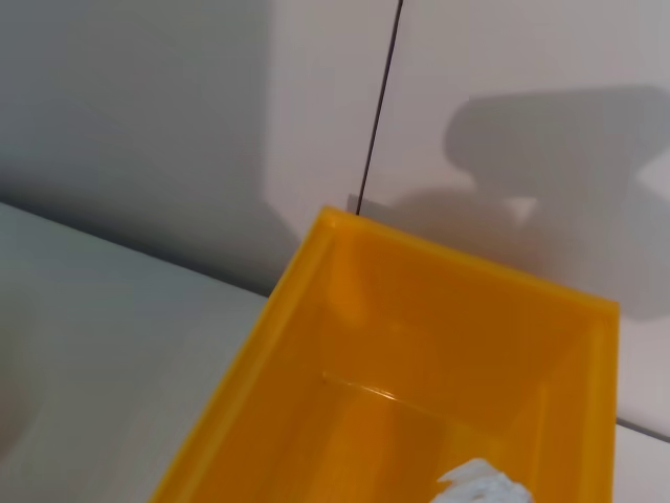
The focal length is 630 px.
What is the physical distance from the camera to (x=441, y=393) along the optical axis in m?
0.354

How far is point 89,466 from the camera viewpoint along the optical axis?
31.9 centimetres

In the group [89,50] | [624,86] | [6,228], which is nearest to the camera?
[624,86]

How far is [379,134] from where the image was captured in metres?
0.308

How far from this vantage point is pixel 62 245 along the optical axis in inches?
16.52

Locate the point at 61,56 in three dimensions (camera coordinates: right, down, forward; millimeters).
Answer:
(-158, -111, 360)

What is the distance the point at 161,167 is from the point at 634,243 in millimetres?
268

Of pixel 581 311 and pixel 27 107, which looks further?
pixel 27 107

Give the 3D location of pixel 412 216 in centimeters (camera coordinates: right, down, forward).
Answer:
(3.8, -2.0, 33.8)

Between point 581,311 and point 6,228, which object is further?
point 6,228

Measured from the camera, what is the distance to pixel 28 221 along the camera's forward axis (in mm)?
430

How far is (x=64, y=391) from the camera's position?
1.136ft

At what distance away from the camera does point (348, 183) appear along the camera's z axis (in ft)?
1.115

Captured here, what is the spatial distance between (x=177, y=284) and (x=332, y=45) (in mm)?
196

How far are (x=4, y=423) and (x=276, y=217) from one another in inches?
7.08

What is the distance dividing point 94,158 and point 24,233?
74 mm

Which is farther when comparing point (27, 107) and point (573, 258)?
point (27, 107)

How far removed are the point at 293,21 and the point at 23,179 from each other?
25.7cm

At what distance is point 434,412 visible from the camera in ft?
1.198

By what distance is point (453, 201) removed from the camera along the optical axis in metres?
0.322

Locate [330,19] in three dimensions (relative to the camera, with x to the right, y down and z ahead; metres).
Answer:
(-0.005, -0.101, 0.277)

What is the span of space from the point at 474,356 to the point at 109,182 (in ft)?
0.838

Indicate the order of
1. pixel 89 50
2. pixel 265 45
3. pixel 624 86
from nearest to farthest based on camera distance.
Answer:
pixel 624 86, pixel 265 45, pixel 89 50
